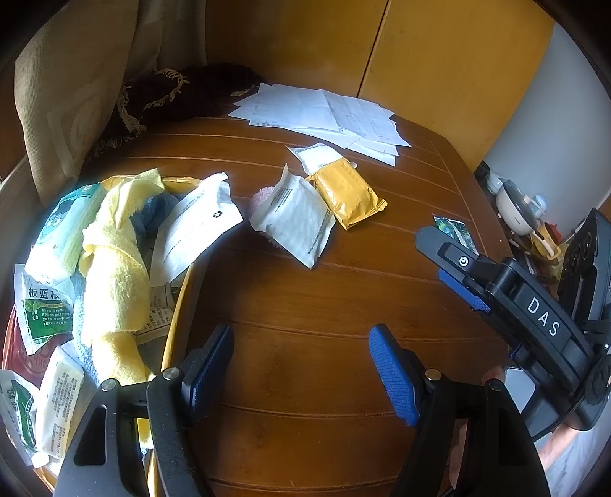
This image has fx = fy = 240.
A string stretched from point [429, 320] to point [285, 419] would measure 158 mm.
Comparing point [429, 320] and point [285, 419], the more distant object is point [429, 320].
Of the two, point [200, 111] and point [249, 435], the one nearest the camera is point [249, 435].
In this image, point [364, 257] is behind point [212, 383] by roughly 143 mm.
The depth of point [437, 366] is 177 mm.
Point [249, 435] and point [437, 366] are 172 mm apart.
